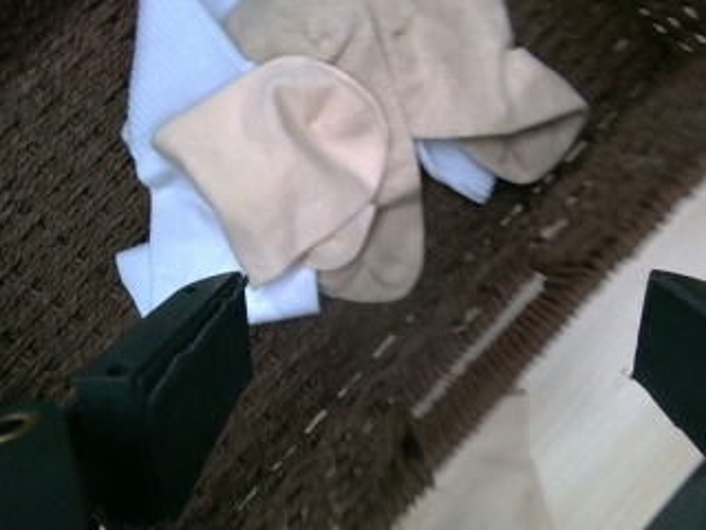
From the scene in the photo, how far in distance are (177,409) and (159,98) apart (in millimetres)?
187

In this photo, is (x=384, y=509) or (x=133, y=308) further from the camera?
(x=133, y=308)

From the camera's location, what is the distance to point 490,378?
6.02 inches

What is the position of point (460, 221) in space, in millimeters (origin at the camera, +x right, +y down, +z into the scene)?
(57, -23, 249)

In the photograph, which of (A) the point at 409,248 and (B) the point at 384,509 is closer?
(B) the point at 384,509

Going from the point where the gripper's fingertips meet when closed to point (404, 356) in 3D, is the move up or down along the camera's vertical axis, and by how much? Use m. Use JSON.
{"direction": "down", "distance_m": 0.033}

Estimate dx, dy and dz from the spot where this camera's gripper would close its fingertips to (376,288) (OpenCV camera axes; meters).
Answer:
(-0.008, 0.004, 0.131)

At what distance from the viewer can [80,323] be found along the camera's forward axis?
0.250 metres

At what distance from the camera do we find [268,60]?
215 millimetres

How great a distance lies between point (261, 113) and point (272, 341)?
11.3cm

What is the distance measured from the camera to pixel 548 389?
0.856 feet

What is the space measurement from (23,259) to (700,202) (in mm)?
363

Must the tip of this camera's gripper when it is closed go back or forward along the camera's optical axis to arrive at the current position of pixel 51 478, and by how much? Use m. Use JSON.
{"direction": "back", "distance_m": 0.057}

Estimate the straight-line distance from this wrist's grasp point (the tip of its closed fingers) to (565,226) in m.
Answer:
0.101

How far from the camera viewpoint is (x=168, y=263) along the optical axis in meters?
0.236

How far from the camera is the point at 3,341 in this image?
0.249 metres

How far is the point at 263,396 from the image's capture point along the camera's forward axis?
25.3 centimetres

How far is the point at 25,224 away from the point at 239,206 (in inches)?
4.73

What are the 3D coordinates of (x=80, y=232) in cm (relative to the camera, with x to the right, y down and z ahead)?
(-13.4, -1.6, 25.0)

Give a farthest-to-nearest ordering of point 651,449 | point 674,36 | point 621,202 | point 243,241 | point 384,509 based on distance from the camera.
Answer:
point 651,449, point 674,36, point 243,241, point 621,202, point 384,509

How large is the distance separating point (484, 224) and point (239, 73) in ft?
0.458

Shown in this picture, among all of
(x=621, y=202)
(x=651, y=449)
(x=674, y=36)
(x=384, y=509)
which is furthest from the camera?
(x=651, y=449)

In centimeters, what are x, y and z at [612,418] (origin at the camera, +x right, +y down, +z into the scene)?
(15.0, 8.9, 26.3)

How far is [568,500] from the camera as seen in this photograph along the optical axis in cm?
26.5

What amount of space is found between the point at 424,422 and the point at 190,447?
10.7 centimetres

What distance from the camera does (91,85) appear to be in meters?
0.246

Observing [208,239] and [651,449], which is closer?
[208,239]
